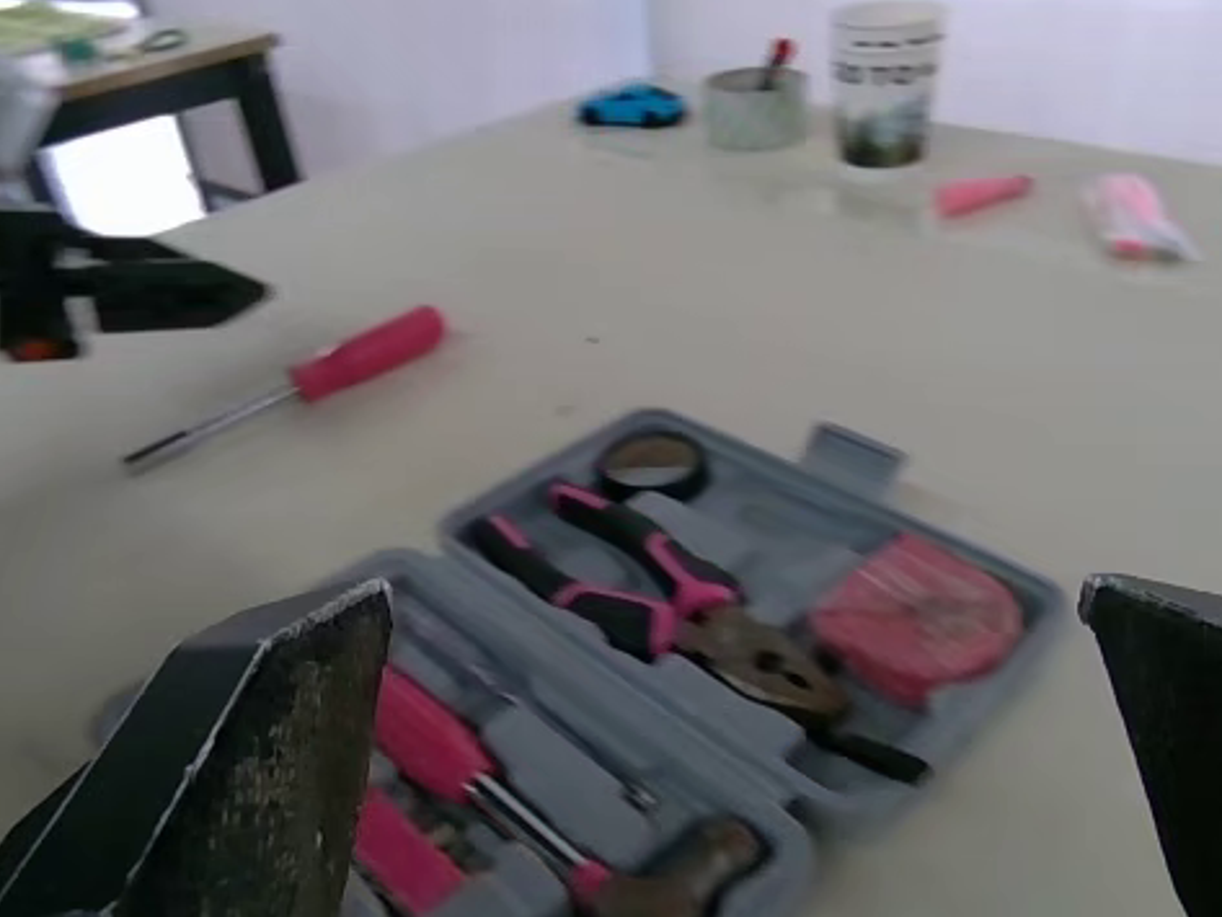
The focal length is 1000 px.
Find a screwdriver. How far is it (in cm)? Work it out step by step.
Location: (409, 337)
Edges: (128, 467), (442, 321)
Size in pixels = sqrt((442 - 128)^2 + (467 - 321)^2) = 346 px
Actual size: about 17.4 cm
Distance from the camera = focal length * actual size / size in pixels = 1000 * 17.4 / 346 = 50.3 cm
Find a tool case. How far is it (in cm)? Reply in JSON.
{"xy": [621, 745], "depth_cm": 29.3}
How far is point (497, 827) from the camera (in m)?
0.274
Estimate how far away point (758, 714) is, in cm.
29.8
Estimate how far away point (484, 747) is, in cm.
29.7
